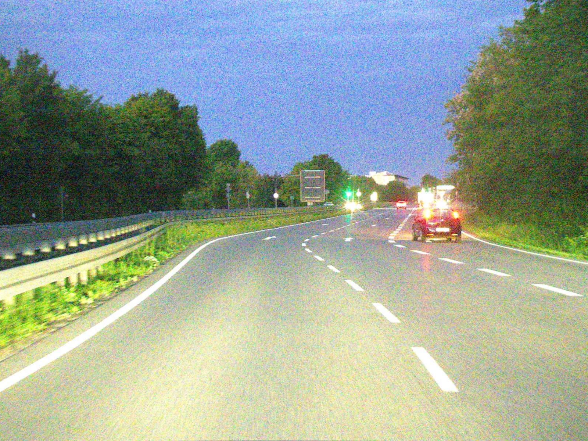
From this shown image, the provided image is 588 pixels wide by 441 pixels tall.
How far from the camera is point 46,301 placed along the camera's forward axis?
1765 centimetres

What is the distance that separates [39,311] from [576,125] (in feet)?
96.7

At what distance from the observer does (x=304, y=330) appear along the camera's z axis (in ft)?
51.1

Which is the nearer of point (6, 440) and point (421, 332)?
point (6, 440)

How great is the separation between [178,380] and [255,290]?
38.4ft

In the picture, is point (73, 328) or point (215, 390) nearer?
point (215, 390)

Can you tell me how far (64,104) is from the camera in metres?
78.0

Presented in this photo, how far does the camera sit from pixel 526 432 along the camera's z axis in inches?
345

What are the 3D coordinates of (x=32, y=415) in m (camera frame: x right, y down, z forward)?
(-1.88, 1.39, 9.02)

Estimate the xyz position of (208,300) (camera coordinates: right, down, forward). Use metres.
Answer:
(-1.34, 1.25, 19.68)

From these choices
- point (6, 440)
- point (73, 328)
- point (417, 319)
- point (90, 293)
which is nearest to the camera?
point (6, 440)

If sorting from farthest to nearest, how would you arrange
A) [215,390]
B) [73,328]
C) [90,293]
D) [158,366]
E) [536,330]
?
[90,293]
[536,330]
[73,328]
[158,366]
[215,390]

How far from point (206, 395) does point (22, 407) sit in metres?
1.57

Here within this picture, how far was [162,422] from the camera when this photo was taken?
29.2 feet

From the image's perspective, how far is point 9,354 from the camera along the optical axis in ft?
39.8

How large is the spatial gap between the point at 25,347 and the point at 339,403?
4.33 metres

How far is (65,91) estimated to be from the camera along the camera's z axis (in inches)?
3005

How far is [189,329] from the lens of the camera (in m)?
15.2

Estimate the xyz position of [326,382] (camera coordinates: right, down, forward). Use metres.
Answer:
(0.28, 1.42, 11.07)

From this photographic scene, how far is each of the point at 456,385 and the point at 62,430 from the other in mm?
3958

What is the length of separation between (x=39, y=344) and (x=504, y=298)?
10646 mm

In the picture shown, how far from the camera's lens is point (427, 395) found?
10379mm

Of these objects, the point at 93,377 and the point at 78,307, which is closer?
the point at 93,377
